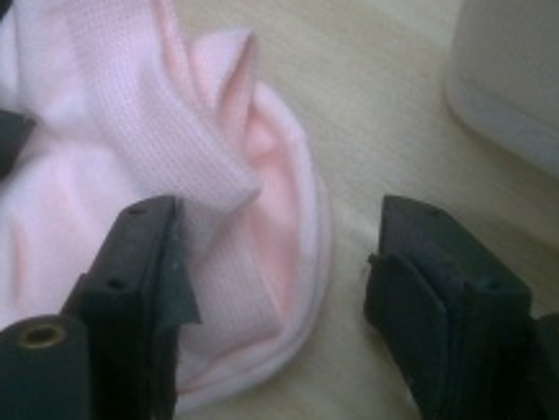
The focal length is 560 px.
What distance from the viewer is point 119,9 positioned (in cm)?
9.3

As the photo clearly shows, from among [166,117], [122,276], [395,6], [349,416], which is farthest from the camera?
[395,6]

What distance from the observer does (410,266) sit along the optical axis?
0.083 metres

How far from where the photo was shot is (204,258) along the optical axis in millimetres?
96

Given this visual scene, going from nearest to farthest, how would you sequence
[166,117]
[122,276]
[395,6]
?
1. [122,276]
2. [166,117]
3. [395,6]

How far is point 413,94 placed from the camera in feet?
0.416

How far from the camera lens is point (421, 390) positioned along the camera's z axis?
3.09 inches

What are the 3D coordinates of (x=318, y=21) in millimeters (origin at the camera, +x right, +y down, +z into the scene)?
(9, -45, 135)

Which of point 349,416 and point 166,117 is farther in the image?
point 349,416

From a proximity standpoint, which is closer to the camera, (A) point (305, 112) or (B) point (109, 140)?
(B) point (109, 140)

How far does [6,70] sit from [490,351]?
11.1cm

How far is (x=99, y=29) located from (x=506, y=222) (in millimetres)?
86

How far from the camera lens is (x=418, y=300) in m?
0.079

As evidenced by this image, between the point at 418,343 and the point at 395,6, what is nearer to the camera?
the point at 418,343

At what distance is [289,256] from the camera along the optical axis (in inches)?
4.65

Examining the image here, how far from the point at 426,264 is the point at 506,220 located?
0.044 m

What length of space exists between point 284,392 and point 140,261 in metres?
0.054

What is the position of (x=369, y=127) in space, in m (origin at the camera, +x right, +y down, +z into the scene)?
(0.020, -0.018, 0.126)

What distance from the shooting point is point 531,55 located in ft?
0.318

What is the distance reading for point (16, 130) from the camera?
10.3 cm

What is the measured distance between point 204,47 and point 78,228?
0.039 meters

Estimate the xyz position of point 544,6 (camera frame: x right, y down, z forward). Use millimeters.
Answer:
(39, -30, 87)
